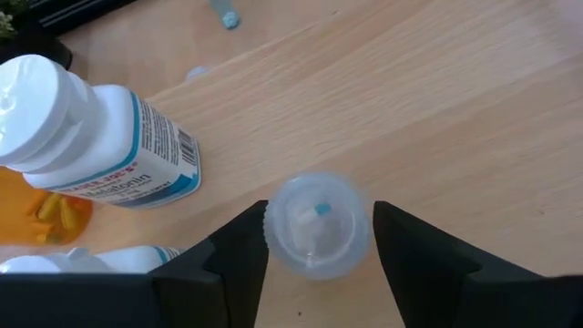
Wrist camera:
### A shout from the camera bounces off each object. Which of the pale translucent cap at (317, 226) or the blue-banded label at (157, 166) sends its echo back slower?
The blue-banded label

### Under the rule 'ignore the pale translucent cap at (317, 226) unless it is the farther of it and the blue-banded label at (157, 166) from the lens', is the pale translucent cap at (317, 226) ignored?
Yes

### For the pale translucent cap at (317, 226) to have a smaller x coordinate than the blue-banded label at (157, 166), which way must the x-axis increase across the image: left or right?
Left

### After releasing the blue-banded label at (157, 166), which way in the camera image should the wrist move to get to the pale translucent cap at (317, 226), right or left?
Right

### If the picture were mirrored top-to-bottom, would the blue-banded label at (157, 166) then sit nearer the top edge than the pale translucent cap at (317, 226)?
No

